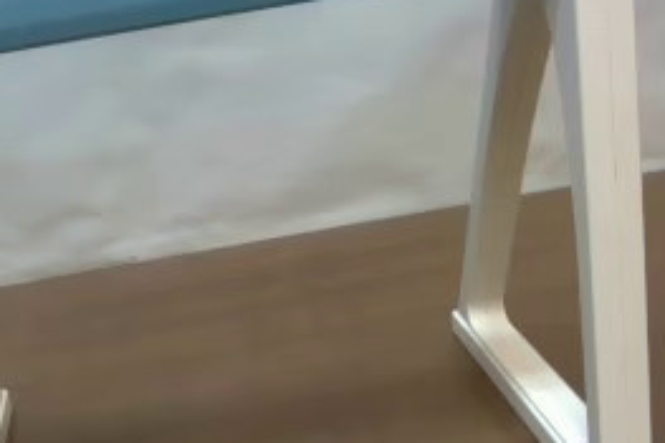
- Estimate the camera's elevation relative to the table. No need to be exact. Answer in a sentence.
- The camera is at 25 centimetres.
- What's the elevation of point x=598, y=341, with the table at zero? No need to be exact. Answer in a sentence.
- It's 8 centimetres up.
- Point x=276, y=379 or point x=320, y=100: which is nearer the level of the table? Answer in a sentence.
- Point x=276, y=379 is lower.
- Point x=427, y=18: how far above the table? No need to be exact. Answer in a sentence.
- It's 14 centimetres up.
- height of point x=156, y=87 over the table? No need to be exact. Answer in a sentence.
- Its height is 12 centimetres.
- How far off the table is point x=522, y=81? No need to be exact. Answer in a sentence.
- It's 15 centimetres up.
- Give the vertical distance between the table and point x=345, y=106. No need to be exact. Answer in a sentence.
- Its height is 9 centimetres.
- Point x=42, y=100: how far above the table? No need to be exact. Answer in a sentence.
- It's 13 centimetres up.
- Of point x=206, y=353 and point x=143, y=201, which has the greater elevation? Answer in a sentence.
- Point x=143, y=201 is higher.
